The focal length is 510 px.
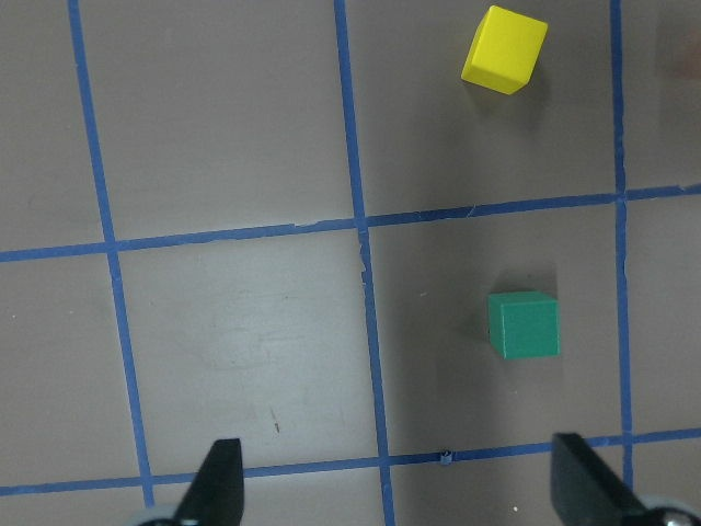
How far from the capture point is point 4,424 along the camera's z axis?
0.51m

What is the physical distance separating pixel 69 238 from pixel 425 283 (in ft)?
1.12

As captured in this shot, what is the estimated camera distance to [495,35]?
40.6 centimetres

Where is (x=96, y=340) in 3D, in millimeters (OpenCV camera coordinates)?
(-250, 73, 494)

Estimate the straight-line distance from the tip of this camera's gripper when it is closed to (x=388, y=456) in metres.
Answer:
0.37

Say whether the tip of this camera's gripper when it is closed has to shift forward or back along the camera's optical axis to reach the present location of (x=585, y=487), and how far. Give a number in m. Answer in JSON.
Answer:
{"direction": "back", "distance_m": 0.037}

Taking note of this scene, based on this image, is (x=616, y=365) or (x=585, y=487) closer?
(x=585, y=487)

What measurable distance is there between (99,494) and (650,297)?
1.893 feet

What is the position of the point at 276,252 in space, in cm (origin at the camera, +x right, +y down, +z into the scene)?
(-7.3, -1.2, 48.1)

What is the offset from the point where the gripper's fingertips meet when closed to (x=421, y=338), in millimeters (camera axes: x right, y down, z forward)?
(53, 13, 328)

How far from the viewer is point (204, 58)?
45.9 cm

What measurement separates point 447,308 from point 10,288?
421mm

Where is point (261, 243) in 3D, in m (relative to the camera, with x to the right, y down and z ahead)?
(-0.087, -0.020, 0.480)

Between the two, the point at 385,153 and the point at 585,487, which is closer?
the point at 585,487

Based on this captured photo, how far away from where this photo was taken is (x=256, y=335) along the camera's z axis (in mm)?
491

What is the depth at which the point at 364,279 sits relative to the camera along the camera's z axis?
0.48 meters

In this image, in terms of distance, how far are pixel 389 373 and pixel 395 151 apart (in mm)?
211

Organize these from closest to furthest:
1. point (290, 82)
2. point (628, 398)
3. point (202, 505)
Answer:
point (202, 505), point (290, 82), point (628, 398)

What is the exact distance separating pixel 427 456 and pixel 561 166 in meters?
0.31

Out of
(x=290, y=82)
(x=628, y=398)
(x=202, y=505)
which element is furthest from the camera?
(x=628, y=398)

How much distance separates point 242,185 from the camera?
0.47m

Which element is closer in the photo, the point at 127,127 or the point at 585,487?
the point at 585,487

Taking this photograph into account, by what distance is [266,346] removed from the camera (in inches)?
19.38

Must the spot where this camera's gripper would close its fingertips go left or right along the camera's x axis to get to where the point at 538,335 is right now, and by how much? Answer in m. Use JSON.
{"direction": "right", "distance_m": 0.146}

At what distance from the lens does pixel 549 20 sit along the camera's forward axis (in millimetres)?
450

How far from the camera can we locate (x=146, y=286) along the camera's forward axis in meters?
0.49

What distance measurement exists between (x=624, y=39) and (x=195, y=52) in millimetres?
385
